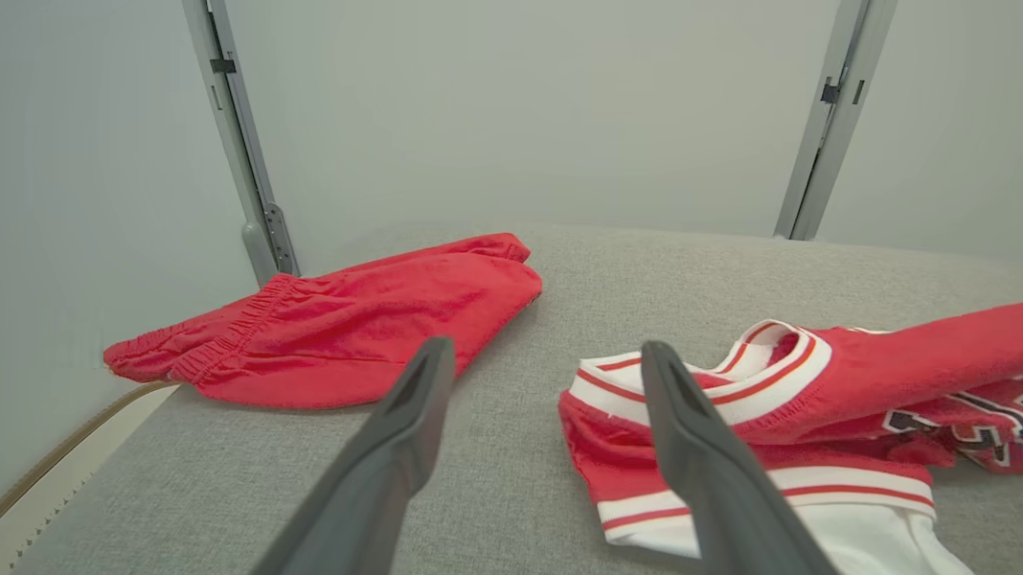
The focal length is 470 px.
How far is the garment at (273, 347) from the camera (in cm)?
32.0
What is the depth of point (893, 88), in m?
0.699
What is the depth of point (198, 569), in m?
0.198
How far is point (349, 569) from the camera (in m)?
0.062
